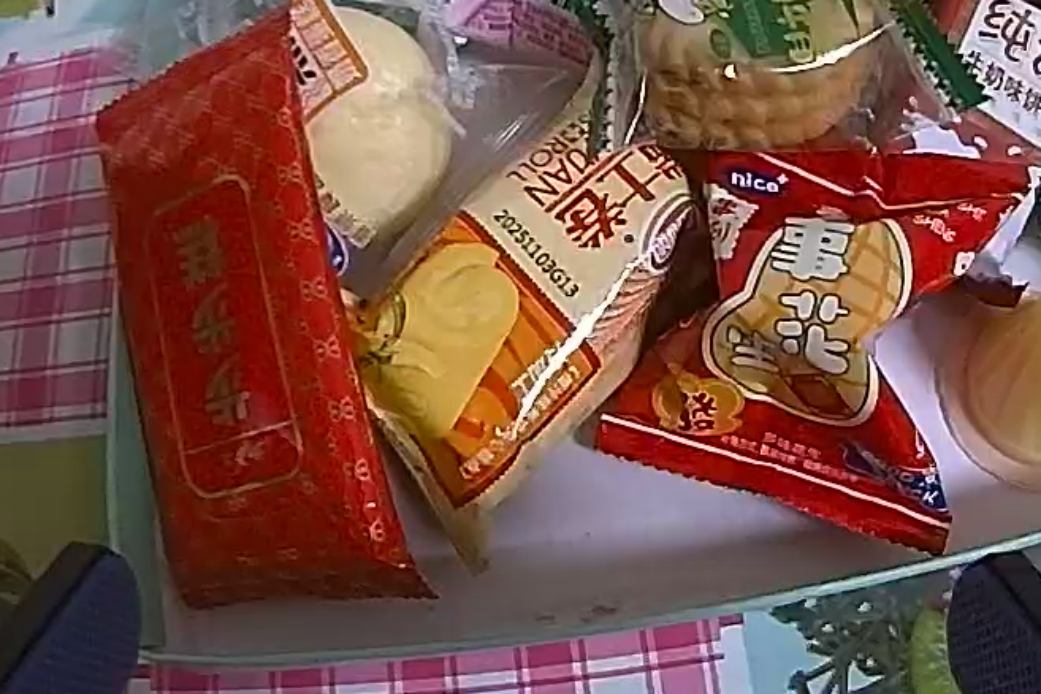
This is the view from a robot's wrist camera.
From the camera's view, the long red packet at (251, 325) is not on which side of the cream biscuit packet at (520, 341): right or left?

right

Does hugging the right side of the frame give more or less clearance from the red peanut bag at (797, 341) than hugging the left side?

less

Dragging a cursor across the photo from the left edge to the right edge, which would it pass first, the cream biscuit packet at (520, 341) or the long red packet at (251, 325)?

the long red packet

